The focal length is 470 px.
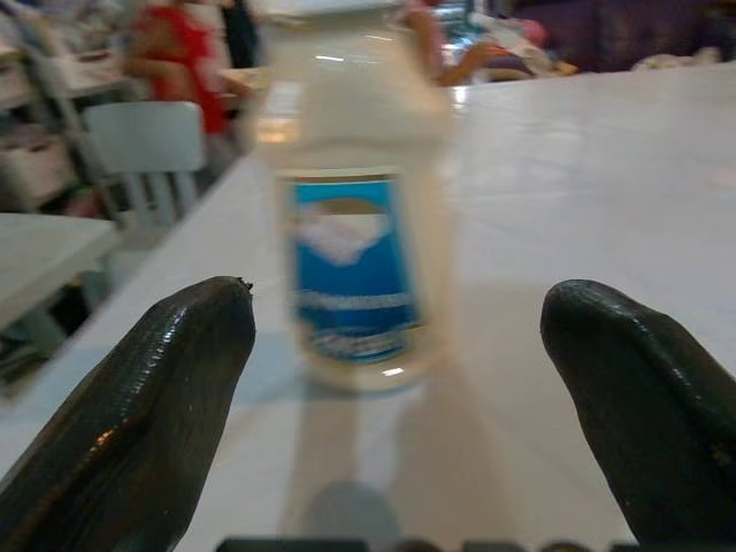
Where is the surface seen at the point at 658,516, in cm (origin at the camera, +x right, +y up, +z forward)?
(4.3, -3.6, 7.0)

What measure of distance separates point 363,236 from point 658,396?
0.093m

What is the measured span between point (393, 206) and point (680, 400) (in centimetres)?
9.4

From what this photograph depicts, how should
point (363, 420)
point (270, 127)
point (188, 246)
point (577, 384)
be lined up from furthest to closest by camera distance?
point (188, 246) → point (363, 420) → point (270, 127) → point (577, 384)

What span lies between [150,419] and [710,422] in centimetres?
7.2

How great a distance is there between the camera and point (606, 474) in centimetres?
8.4

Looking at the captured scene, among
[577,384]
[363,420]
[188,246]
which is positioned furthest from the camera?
[188,246]

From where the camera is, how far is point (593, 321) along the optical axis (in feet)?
0.276

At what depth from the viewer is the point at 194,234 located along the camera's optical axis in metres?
0.330

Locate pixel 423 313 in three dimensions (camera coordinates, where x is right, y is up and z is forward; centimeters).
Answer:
(1.9, -1.3, 16.3)

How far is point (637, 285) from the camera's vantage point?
23.2cm

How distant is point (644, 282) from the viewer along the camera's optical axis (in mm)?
233

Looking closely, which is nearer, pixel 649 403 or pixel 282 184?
pixel 649 403

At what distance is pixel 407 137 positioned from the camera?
0.135 m

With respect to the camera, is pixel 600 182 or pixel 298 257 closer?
pixel 298 257

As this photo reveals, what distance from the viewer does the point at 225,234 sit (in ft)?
1.068

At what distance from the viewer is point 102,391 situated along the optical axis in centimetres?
6.2

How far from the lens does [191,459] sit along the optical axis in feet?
0.242

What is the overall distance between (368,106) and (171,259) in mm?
214

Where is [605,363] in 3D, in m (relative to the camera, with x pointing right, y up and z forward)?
(0.041, -0.015, 0.081)

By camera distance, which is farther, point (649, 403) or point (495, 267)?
point (495, 267)

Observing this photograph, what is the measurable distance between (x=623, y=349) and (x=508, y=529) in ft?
0.282

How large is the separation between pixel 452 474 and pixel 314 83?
127 mm
